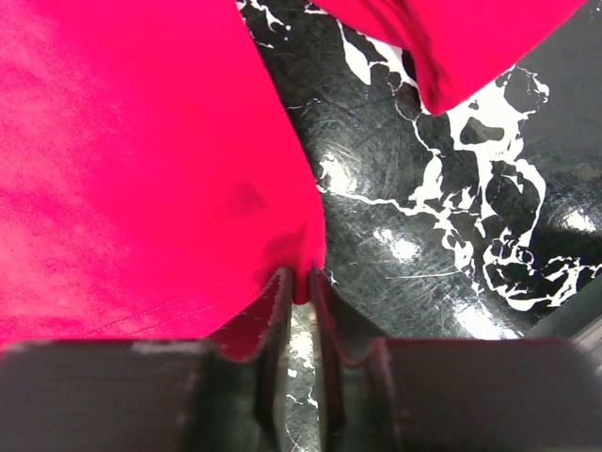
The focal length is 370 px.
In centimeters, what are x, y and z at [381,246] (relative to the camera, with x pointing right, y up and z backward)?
(3.2, -0.7, -15.3)

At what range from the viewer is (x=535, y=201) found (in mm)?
152

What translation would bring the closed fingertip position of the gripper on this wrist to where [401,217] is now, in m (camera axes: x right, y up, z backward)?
(0.041, 0.025, -0.001)

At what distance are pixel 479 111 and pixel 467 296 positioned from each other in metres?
0.08

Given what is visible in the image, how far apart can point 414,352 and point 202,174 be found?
0.12 m

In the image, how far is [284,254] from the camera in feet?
0.48

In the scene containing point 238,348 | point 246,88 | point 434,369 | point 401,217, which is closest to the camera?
point 434,369

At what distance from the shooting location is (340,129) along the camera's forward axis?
139 millimetres

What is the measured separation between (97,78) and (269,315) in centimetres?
9.9

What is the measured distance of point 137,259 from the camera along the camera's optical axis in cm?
14.2

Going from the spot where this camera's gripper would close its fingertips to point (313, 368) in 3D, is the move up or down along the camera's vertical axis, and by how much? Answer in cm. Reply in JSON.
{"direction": "down", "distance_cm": 4.4}

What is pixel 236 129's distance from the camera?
0.431ft

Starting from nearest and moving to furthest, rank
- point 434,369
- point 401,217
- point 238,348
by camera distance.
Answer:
1. point 434,369
2. point 238,348
3. point 401,217

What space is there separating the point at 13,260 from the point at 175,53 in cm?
9.9

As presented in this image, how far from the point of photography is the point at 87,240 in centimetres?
13.8

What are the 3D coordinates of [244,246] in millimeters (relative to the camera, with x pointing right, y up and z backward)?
(-24, -6, -144)

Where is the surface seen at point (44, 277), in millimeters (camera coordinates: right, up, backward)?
(-101, -18, -141)

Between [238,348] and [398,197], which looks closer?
[238,348]

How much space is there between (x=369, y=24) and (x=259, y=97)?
0.04m

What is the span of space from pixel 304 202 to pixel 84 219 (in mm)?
83

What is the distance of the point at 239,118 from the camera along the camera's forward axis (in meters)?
0.13

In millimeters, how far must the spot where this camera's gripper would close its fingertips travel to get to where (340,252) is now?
20

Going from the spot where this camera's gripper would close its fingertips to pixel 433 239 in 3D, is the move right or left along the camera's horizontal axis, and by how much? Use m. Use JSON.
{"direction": "right", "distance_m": 0.055}

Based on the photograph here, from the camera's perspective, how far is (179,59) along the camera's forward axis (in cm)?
12.3

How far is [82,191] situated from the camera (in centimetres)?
13.3

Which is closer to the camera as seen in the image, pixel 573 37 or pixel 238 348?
pixel 238 348

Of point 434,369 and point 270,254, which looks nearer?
point 434,369
